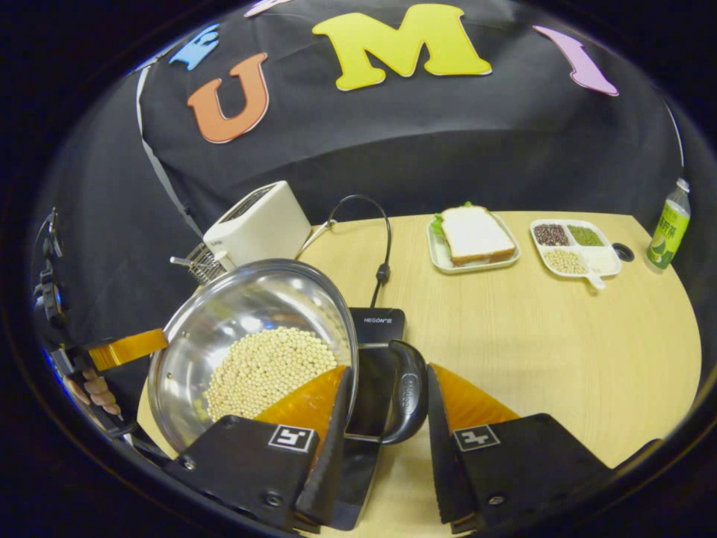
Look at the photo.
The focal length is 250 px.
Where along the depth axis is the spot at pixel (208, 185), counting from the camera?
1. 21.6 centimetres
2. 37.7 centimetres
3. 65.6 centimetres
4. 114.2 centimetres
3
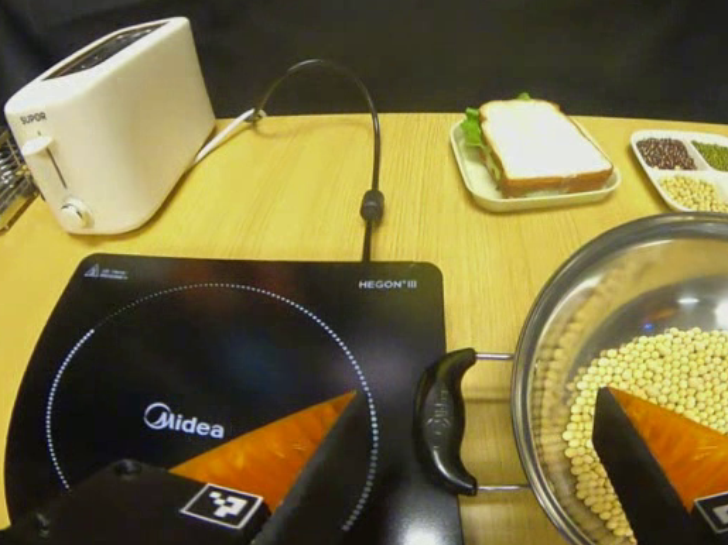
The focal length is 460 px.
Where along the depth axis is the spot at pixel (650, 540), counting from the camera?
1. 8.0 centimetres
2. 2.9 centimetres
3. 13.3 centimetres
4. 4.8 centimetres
1
